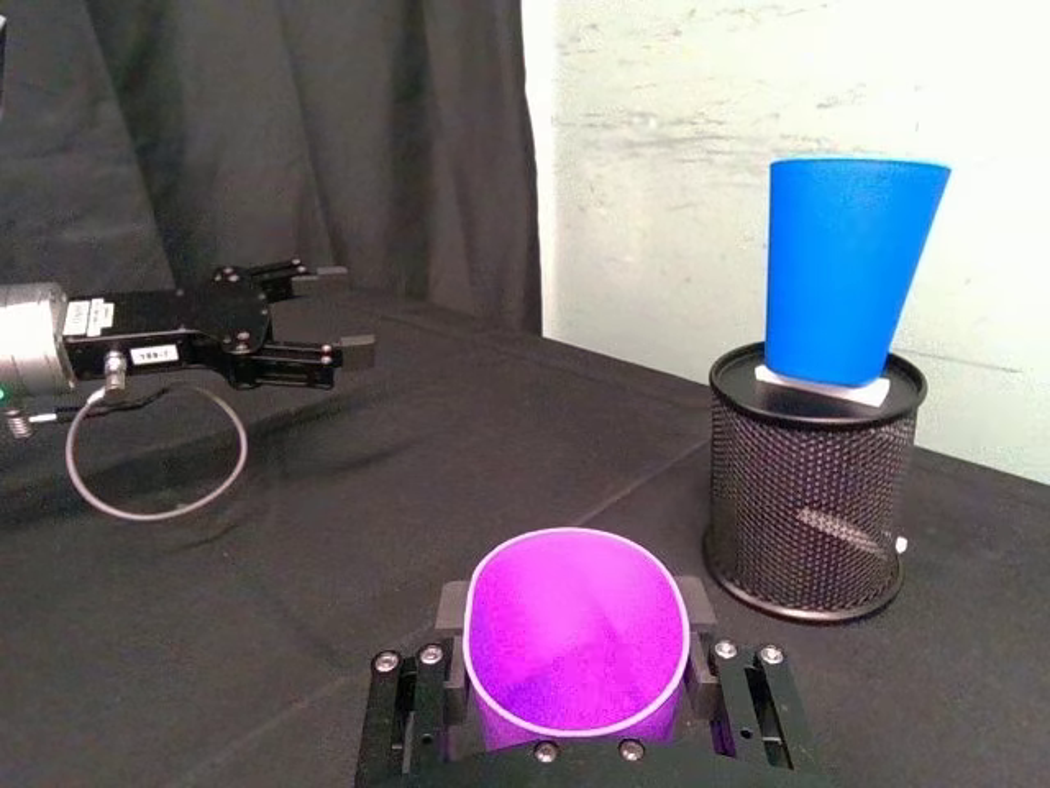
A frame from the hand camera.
Input: Depth to the blue cup seen at <850, 220>, please. Measure in millimeters.
Output: 226
Input: please estimate depth for the purple cup seen at <578, 619>
Measure in millimeters.
Output: 169
